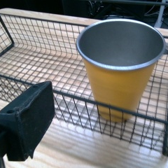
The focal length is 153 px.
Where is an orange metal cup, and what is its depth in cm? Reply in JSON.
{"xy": [119, 70], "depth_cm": 12.2}
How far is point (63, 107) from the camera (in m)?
0.235
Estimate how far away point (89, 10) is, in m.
1.547
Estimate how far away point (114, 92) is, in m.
0.151
